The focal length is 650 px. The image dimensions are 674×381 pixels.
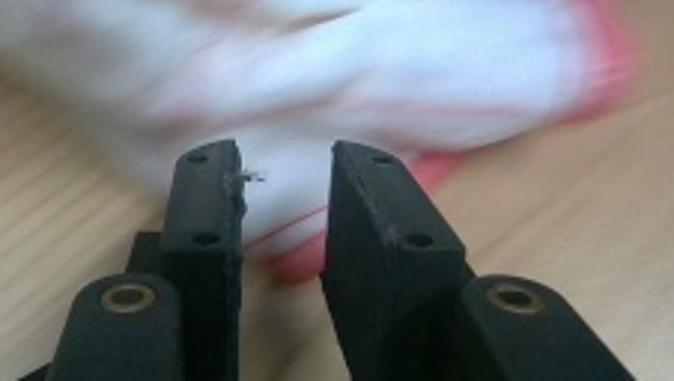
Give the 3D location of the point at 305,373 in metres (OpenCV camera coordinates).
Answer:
(-0.006, 0.032, 0.114)

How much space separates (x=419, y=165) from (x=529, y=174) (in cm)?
2.3

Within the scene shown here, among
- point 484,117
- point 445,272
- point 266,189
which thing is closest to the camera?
point 445,272

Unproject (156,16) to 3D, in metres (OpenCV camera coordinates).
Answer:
(-0.034, -0.033, 0.116)

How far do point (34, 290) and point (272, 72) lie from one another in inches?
2.35

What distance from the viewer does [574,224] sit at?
138 millimetres

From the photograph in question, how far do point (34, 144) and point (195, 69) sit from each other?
0.138 ft

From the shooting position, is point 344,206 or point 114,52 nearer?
point 344,206

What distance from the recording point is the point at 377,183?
8.8cm

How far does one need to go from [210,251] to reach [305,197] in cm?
3.5

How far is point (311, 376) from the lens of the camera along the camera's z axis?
0.375 ft

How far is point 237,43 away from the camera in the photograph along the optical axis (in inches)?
4.82

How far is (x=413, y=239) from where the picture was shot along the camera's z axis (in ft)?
0.254

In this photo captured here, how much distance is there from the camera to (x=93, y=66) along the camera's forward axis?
116mm

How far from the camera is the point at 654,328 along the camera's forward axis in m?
0.130

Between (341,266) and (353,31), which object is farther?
(353,31)

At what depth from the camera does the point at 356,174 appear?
8.9 cm

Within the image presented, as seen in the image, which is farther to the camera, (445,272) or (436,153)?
(436,153)

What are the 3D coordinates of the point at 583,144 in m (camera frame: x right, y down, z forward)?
(0.052, -0.010, 0.149)

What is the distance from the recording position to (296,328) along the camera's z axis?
0.118 meters

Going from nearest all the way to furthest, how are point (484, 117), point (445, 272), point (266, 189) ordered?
point (445, 272)
point (266, 189)
point (484, 117)

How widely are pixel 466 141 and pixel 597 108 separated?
0.035m

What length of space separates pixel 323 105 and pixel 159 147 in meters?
0.034
